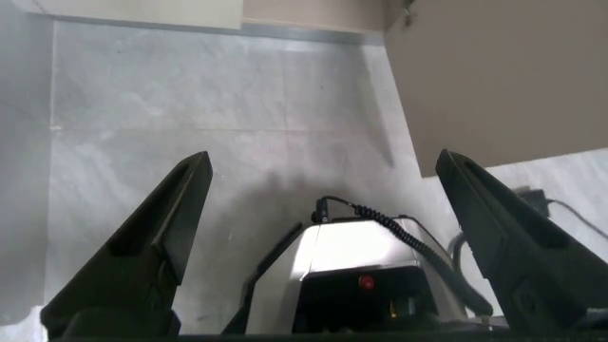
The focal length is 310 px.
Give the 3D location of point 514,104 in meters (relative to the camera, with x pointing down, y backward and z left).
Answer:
(-0.120, -0.520, -0.360)

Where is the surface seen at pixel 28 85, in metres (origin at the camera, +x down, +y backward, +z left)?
(-0.183, -0.621, 0.553)

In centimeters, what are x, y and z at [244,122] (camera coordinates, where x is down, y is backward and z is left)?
(-13.9, -80.7, 15.0)

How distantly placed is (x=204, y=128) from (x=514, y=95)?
658 millimetres

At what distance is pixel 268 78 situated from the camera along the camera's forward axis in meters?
0.836

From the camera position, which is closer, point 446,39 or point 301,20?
point 446,39

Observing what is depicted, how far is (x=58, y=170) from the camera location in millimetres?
685

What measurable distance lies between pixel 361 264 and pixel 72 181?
654 millimetres

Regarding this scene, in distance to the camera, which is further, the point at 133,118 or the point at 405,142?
the point at 405,142

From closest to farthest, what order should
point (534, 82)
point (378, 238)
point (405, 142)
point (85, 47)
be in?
point (534, 82) < point (378, 238) < point (85, 47) < point (405, 142)

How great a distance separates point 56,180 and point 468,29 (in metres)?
0.907

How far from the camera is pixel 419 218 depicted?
903 mm

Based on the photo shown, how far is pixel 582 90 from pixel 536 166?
72.5cm

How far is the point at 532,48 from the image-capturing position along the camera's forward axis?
47.3 cm

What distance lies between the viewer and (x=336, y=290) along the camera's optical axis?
1.879 ft

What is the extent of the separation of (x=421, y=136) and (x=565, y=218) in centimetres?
71.8

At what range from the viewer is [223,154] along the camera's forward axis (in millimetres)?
785

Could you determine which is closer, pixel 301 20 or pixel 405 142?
pixel 301 20

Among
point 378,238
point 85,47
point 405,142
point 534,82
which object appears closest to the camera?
point 534,82

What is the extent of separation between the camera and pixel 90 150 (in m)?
0.706

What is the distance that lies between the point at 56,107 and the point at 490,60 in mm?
903

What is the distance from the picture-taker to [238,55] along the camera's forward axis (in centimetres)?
82.1

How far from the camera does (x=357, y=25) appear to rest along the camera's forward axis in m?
0.764
